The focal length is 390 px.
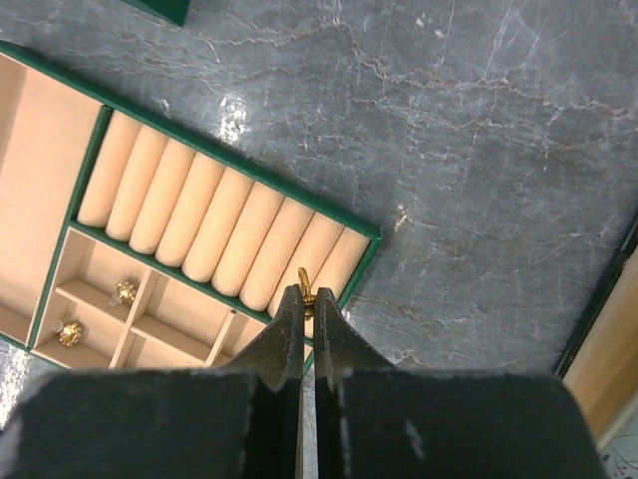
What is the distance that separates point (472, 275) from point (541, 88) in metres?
0.097

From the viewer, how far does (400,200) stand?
203 millimetres

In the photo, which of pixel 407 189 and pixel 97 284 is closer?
pixel 407 189

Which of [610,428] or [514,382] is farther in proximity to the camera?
[610,428]

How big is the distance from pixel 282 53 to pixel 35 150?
147 mm

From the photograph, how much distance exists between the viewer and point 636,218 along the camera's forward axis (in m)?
0.191

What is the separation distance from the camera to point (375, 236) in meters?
0.187

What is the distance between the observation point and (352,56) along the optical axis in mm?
189

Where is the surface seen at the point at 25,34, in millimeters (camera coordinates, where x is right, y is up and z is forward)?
(-154, 109, 204)

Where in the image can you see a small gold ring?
[303, 278]

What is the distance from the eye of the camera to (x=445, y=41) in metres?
0.183

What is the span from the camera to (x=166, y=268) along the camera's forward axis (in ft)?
0.663

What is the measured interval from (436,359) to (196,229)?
0.150 metres

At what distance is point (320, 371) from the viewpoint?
7.4 cm

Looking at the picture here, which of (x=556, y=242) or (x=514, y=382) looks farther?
(x=556, y=242)

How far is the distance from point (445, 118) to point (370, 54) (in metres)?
0.048

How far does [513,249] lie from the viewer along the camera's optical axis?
0.202 meters

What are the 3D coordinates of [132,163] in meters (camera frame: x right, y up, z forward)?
(-0.093, 0.039, 0.195)
